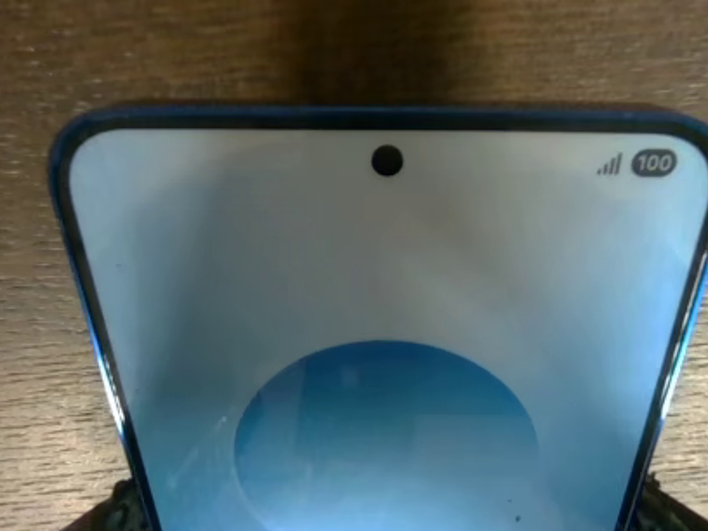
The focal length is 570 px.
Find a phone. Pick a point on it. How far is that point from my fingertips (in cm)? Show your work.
Where the fingertips would meet: at (387, 512), depth ≈ 9.5 cm
Phone: at (394, 283), depth ≈ 6.5 cm
Forward = object depth - fingertip depth = 6.5 - 9.5 = -3.0 cm
Right of the fingertips ≈ 0.1 cm
Down from the fingertips ≈ -3.7 cm
Straight-line distance = √(forward² + right² + down²) = √((-3.0)² + 0.1² + (-3.7)²) = 4.8 cm
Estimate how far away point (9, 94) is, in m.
0.091
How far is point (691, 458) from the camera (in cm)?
12.5
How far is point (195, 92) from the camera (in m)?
0.090
